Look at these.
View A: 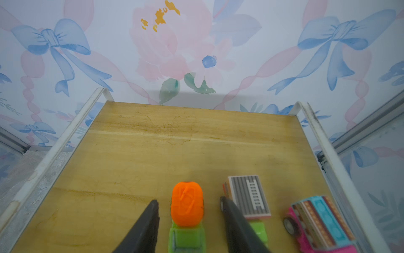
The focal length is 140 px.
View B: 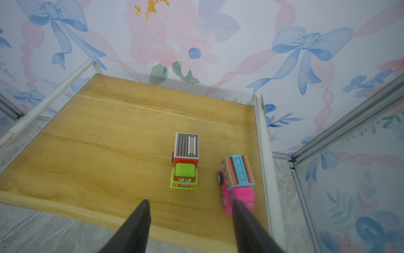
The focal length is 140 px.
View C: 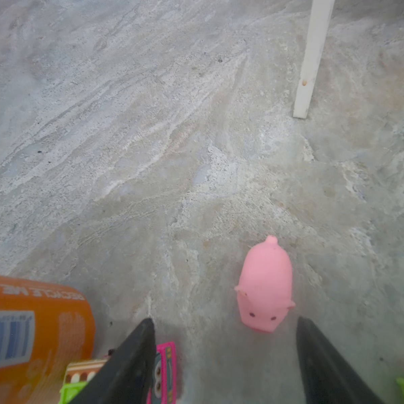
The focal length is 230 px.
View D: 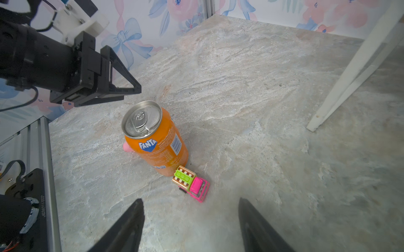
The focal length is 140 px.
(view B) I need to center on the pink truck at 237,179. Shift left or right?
right
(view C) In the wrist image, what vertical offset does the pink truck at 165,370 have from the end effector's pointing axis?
4.4 centimetres down
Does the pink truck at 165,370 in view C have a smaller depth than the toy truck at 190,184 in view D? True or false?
true
